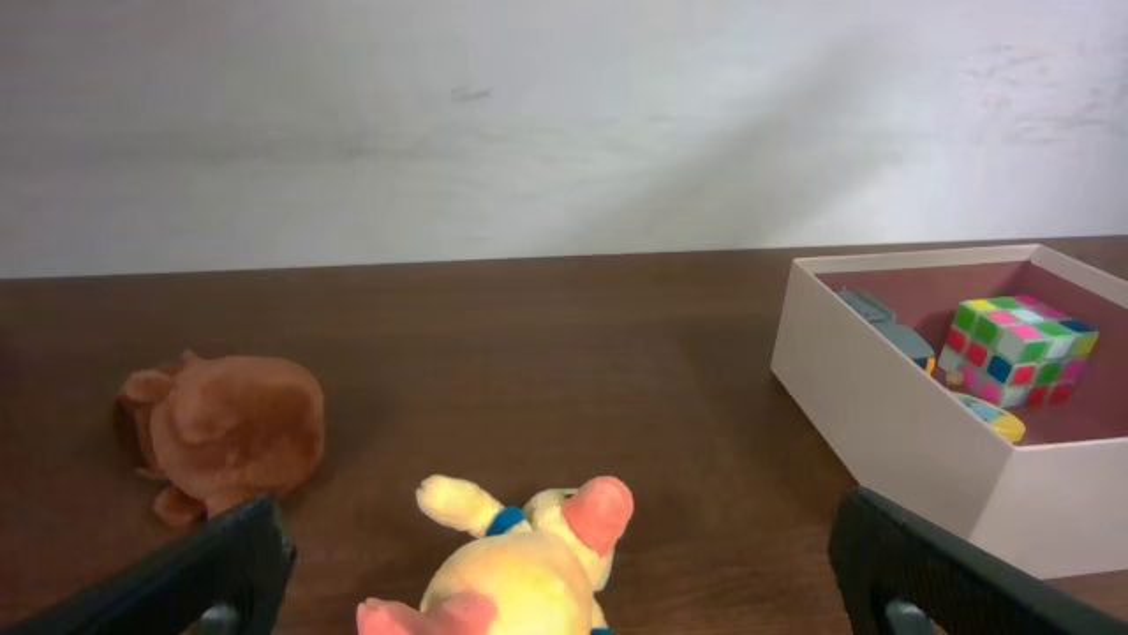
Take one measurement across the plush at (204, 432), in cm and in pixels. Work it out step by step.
True size ≈ 9.8 cm
Edge pixels: (138, 454), (321, 396)
Apparent size = √((321 - 138)² + (454 - 396)²) = 192 px
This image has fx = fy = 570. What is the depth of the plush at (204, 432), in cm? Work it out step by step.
Distance from the camera = focal length × true size / apparent size = 570 × 9.8 / 192 = 29.1 cm
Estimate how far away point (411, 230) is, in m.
0.580
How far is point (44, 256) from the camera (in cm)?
55.7
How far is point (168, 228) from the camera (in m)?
0.555
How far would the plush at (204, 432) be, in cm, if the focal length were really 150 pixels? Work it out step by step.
Distance from the camera = focal length × true size / apparent size = 150 × 9.8 / 192 = 7.7 cm
